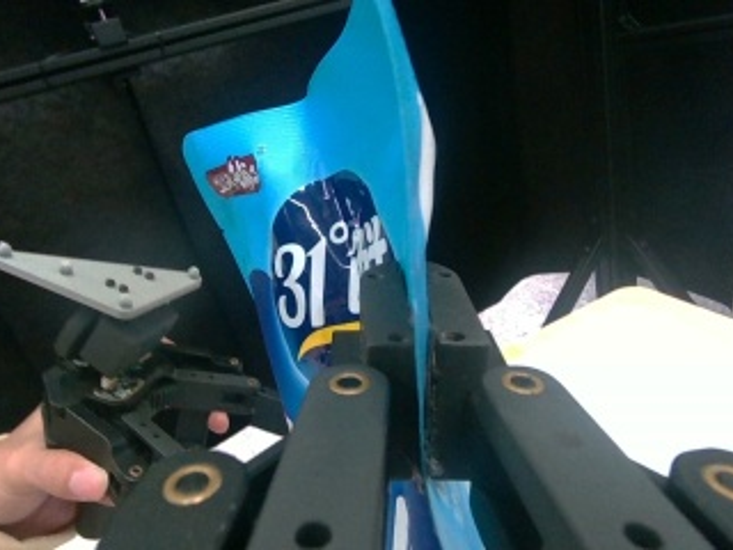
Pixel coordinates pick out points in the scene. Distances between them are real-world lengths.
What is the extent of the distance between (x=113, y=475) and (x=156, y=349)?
66 mm

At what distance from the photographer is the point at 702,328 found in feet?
1.423

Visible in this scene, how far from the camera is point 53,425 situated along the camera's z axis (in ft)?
0.715

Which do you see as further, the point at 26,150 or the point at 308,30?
the point at 308,30

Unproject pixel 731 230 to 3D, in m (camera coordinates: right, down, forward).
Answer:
(0.828, -0.101, 1.125)

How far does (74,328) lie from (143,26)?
0.851 m

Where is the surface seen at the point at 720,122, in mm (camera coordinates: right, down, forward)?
(750, -323, 1051)

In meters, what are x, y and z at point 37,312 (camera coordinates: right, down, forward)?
(-0.641, 0.074, 0.961)

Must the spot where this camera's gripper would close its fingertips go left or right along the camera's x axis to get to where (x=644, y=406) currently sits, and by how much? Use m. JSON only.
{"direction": "right", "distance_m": 0.195}

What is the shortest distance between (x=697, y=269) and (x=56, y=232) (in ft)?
4.702

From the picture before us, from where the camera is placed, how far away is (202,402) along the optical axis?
0.845ft

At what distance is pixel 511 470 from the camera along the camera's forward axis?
61mm

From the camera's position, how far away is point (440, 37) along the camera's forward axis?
3.731 ft

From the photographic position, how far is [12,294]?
92.9 cm

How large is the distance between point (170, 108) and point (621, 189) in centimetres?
107.5

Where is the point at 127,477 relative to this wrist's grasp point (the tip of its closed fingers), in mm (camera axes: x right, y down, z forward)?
(-105, 76, 87)

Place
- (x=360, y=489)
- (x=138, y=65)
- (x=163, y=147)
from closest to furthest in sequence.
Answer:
(x=360, y=489)
(x=138, y=65)
(x=163, y=147)

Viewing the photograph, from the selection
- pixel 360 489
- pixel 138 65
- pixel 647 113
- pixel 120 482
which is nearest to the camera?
pixel 360 489

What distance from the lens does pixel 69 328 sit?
213mm

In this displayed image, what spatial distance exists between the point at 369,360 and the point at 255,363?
1.167m

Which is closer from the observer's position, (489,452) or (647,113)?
(489,452)

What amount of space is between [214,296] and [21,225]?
15.15 inches

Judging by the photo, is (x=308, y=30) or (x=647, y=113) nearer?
(x=308, y=30)

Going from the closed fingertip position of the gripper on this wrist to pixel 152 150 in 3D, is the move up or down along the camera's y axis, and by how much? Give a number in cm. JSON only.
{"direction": "up", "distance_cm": 25.1}

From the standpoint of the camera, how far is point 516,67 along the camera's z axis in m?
1.267

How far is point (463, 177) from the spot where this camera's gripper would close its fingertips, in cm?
123.5

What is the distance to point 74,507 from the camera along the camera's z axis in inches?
10.77
